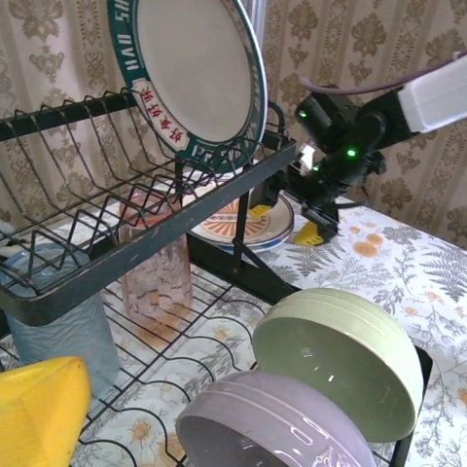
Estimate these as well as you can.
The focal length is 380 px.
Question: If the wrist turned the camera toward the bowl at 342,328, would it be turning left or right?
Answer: right

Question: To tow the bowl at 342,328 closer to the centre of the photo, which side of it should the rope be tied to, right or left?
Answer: left

